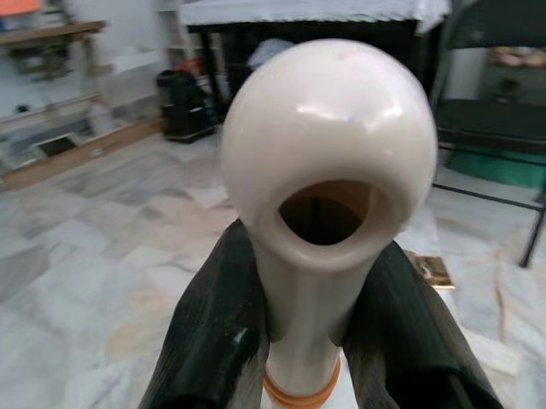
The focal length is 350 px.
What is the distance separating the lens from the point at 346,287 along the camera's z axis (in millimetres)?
63

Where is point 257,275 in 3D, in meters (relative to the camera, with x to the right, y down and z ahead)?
(-0.004, 0.014, 0.067)

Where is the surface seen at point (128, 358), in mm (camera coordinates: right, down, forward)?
(-384, 400, 892)

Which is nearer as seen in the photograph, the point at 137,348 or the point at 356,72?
the point at 356,72

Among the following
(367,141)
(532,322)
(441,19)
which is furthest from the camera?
(441,19)

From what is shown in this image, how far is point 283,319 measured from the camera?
69 millimetres

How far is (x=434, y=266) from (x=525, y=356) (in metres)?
0.30

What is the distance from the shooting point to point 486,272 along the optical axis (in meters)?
1.03

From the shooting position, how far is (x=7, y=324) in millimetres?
1021

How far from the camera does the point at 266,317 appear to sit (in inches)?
2.77

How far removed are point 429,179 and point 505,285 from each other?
112.7 centimetres

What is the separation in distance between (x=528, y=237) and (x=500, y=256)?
6.14 inches

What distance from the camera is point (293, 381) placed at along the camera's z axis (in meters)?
0.09

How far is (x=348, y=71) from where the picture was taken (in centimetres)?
6.2

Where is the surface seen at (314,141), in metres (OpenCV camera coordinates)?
(0.007, -0.011, 0.061)

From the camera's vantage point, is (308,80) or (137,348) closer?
(308,80)

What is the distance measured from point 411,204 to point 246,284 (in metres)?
0.04

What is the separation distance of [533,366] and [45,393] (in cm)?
116.0

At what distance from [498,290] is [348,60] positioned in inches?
44.38

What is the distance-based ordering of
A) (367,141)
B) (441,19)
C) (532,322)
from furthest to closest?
(441,19) > (532,322) > (367,141)

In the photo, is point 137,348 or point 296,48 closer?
point 296,48

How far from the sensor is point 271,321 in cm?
7.2

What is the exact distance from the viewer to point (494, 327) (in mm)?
887
